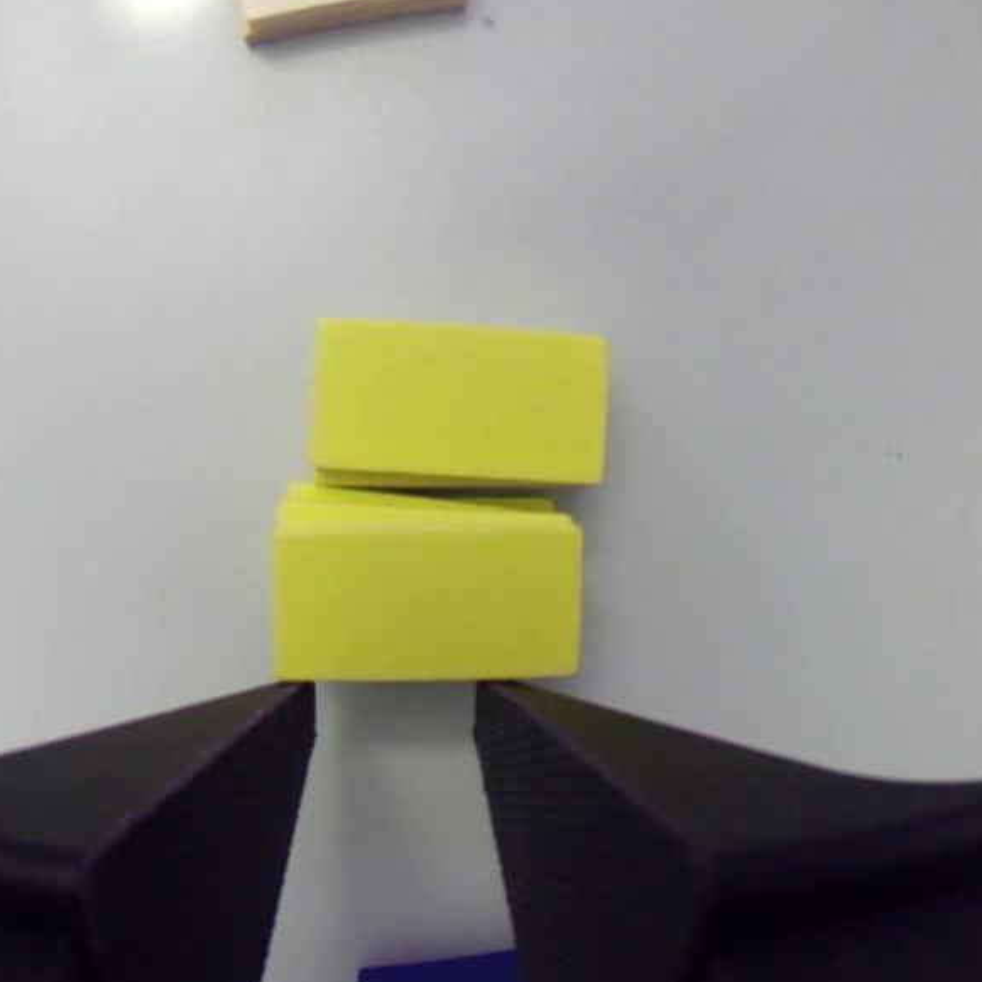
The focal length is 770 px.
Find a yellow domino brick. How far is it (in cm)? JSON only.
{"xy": [448, 406], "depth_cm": 10.6}
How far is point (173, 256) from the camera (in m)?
0.121
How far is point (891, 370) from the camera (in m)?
0.120
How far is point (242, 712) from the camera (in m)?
0.091
